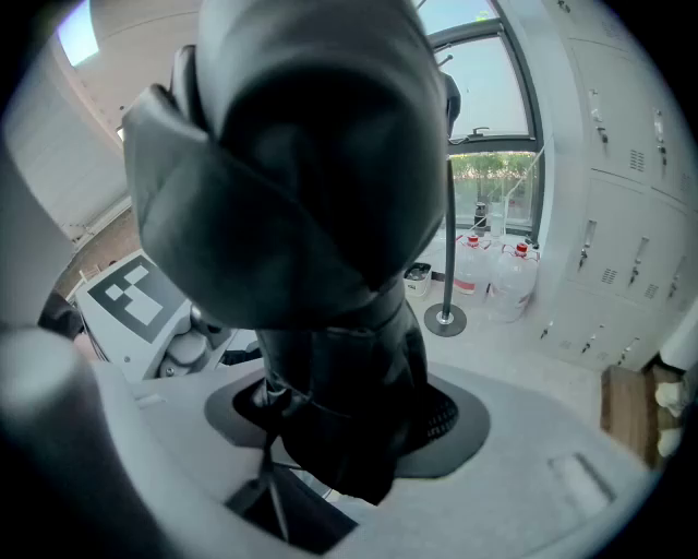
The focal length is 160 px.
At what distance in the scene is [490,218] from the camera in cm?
90.9

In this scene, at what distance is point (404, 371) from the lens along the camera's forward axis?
6.7 centimetres

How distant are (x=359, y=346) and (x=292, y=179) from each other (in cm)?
6.5

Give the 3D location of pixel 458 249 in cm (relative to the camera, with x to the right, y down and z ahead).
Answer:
(68.8, -16.4, 89.4)

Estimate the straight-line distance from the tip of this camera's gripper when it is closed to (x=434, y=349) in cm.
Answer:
96.1

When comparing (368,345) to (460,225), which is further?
(460,225)

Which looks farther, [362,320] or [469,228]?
[469,228]

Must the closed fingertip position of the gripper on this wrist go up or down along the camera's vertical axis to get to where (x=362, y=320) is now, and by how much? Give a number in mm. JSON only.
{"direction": "up", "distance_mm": 36}

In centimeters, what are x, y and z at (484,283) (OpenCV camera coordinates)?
(85.6, 4.5, 84.7)

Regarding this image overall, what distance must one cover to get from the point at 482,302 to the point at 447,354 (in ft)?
1.427

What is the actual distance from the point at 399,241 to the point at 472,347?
42.29 inches

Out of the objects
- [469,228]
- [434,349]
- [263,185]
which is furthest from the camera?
[469,228]

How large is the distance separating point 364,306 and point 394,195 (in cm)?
4.1

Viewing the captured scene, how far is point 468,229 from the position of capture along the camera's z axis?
3.684 ft

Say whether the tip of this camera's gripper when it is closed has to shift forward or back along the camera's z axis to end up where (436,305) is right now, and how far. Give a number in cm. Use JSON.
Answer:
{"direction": "forward", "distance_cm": 97.6}

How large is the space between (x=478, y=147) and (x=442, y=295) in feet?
3.606

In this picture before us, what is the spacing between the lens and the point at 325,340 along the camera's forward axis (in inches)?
2.45

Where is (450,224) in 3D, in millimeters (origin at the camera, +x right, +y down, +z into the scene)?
(470, -234, 654)

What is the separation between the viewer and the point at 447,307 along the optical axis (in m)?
0.917

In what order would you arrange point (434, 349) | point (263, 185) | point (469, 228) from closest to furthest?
point (263, 185), point (434, 349), point (469, 228)

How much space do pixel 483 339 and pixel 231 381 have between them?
115.6 cm

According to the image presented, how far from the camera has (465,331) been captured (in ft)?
2.811

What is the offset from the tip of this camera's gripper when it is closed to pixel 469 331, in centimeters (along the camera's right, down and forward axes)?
(75.7, 28.4, 73.7)

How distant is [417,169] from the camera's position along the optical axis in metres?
0.049

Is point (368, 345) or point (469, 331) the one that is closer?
point (368, 345)

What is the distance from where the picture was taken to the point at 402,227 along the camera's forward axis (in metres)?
0.055

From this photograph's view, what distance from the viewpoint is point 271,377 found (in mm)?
67
